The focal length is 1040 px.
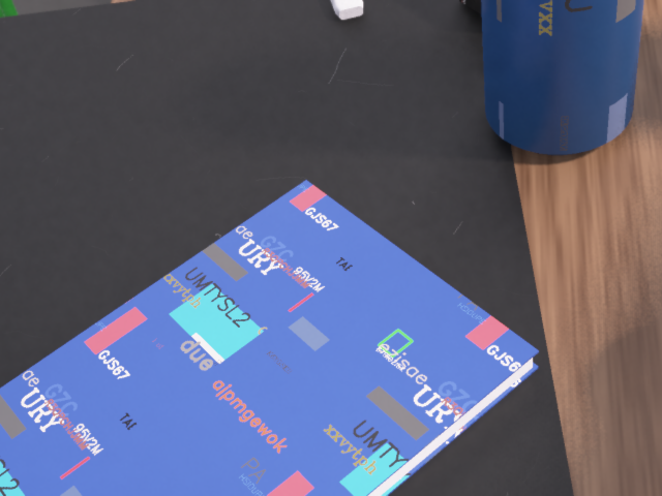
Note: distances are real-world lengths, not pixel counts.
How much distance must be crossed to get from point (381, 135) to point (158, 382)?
0.188m

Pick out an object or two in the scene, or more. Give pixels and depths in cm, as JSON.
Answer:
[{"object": "book", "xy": [246, 376], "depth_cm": 44.2}]

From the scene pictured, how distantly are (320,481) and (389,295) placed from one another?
0.314 feet

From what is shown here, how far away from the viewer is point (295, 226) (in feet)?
1.634

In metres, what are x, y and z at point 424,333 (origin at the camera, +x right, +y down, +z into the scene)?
(0.040, 0.036, 0.445)

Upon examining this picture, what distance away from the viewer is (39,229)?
539 mm

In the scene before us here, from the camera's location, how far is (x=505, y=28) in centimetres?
47.7

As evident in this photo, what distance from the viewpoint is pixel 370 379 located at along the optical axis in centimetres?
43.2

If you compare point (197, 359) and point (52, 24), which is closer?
point (197, 359)

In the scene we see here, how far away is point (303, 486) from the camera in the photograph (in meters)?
0.402

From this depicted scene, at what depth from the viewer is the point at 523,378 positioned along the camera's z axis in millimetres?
436

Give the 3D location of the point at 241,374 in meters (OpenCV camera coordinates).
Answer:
(-0.038, 0.054, 0.443)

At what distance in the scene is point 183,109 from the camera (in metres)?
0.591

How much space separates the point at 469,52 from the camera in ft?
1.937

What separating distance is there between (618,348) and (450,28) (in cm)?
24.3

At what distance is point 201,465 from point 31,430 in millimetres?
79

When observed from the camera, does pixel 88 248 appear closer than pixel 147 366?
No
